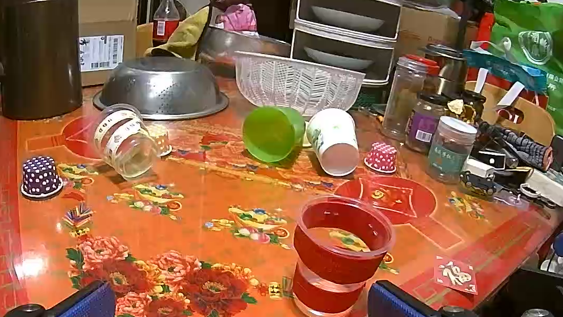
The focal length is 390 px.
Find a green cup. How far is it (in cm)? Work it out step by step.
Pixel: (273, 132)
Edges: (242, 134), (303, 136)
Apparent span = √((303 − 242)² + (136 − 134)²) = 61 px
Actual span ≈ 8.0 cm
Depth = focal length × actual span / apparent span = 390 × 8.0 / 61 = 51.1 cm
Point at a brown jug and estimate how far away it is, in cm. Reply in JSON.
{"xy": [36, 43], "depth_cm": 53.6}
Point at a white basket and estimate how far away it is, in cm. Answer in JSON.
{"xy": [295, 81], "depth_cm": 57.9}
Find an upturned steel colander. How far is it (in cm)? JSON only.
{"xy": [162, 87], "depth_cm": 62.5}
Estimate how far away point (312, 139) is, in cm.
52.1
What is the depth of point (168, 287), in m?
0.30
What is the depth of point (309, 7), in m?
0.78
